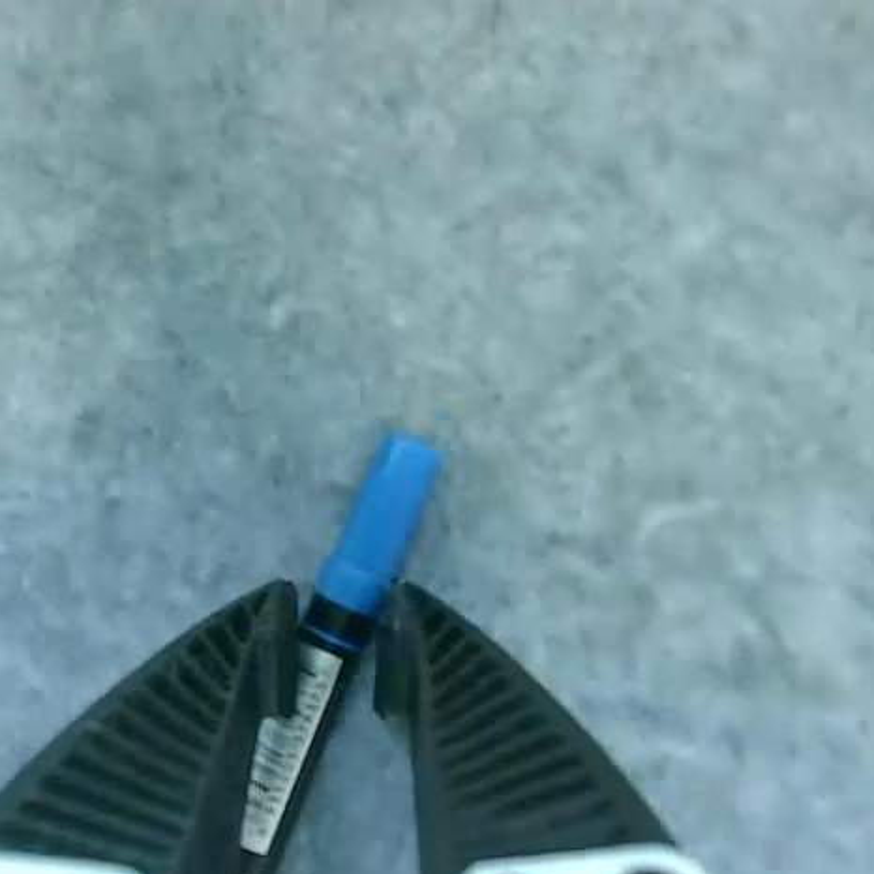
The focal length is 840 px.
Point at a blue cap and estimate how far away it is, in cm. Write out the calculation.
Pixel: (355, 576)
Endpoints: (343, 604), (421, 440)
Size in the image = √((421 − 343)² + (604 − 440)²) = 182 px
True size ≈ 2.8 cm
Depth = focal length × true size / size in the image = 840 × 2.8 / 182 = 12.9 cm
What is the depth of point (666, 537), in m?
0.13
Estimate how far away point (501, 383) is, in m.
0.14
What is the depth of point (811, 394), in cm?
12.5
